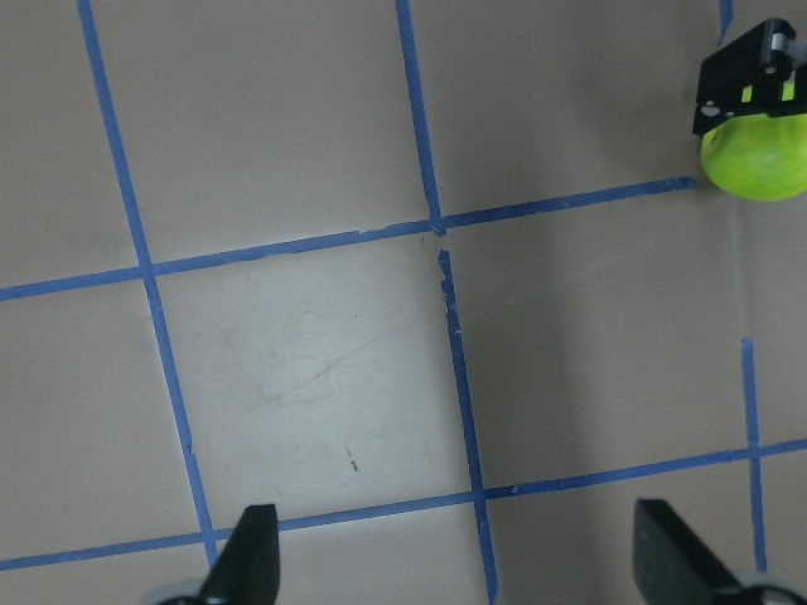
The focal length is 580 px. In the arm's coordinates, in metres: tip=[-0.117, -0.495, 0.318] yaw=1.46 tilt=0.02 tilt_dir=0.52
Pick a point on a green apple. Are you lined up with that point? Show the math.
Green apple: at (754, 154)
Spot straight below the gripper: (421, 324)
Offset right in the image ≈ 0.230 m
Offset up in the image ≈ 0.126 m
Image right, in the arm's axes = (cos(yaw), sin(yaw)) = (cos(1.46), sin(1.46)) = (0.111, 0.994)
Image up, in the arm's axes = (-sin(yaw), cos(yaw)) = (-0.994, 0.111)
Move = offset right × image right + offset up × image up = 0.230 × (0.111, 0.994) + 0.126 × (-0.994, 0.111) = (-0.100, 0.243) m
New position = tip + move = (-0.117, -0.495) + (-0.100, 0.243) = (-0.217, -0.252) m
Length of the move = √((-0.100)² + 0.243²) = 0.263 m
Lined up (within 0.02 m)? 0.263 ≥ 0.02, so no
